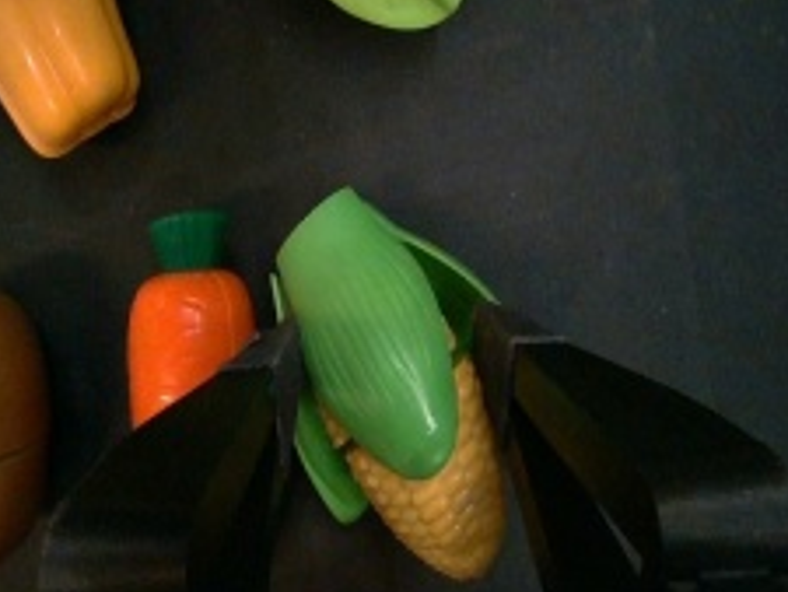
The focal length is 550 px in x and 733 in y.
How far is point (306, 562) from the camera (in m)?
0.169
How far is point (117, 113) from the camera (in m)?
0.151
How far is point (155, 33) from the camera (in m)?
0.170
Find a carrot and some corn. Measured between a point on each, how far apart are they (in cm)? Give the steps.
Carrot: at (190, 320), depth: about 13.4 cm
Corn: at (457, 520), depth: about 12.9 cm
Difference in the image plane: about 7.3 cm
Depth difference = 13.4 - 12.9 = 0.5 cm
Distance = sqrt(difference in the image plane^2 + depth difference^2) = sqrt(7.3^2 + 0.5^2) = 7.3 cm
